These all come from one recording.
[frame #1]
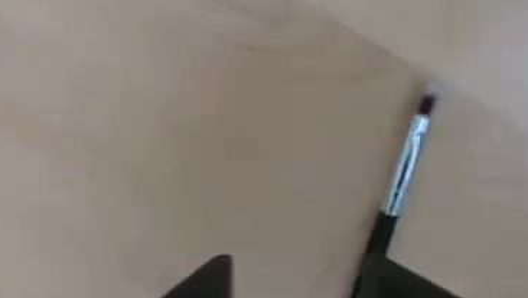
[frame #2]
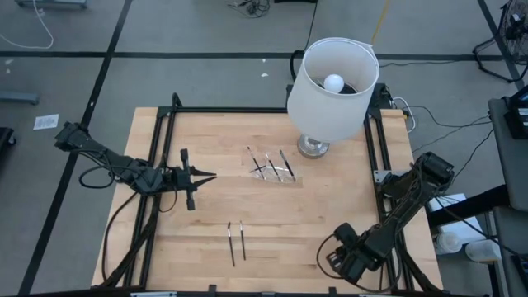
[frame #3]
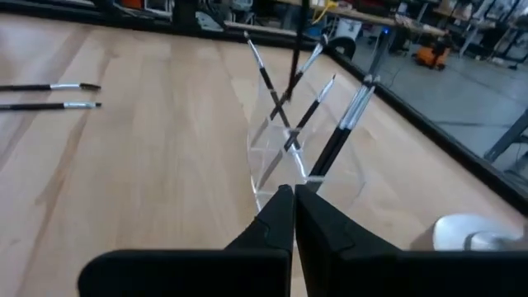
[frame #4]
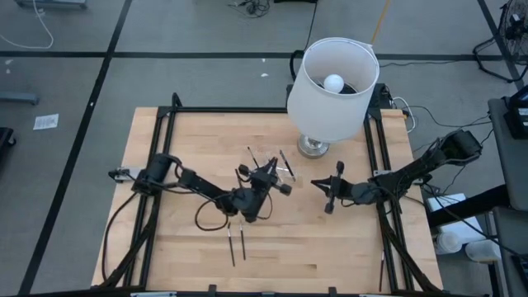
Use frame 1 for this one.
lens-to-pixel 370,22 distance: 0.137 m
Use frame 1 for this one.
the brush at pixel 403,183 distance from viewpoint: 0.147 m
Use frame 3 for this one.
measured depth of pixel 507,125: 3.004 m
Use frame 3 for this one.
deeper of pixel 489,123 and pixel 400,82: Pixel 400,82
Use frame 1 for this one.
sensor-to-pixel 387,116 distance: 0.143 m
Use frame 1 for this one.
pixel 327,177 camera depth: 0.148 m
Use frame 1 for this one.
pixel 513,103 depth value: 0.141 m
